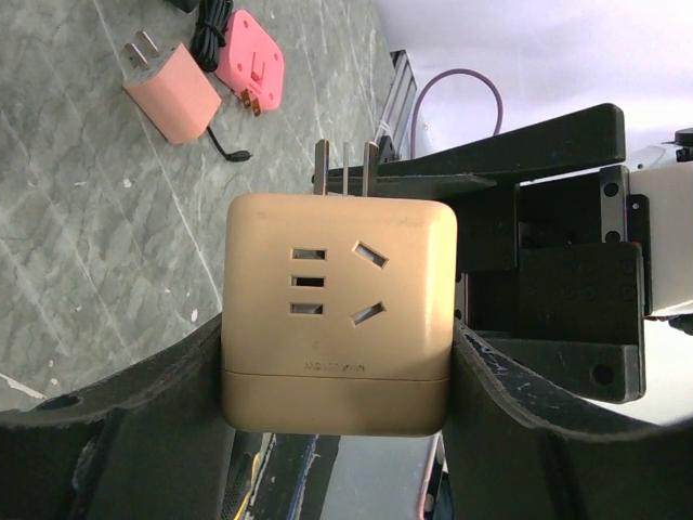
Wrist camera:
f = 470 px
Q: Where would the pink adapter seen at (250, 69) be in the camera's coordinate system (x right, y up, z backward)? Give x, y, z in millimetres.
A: [-83, 144, -346]
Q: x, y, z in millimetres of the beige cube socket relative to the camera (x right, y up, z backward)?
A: [-5, -4, -110]
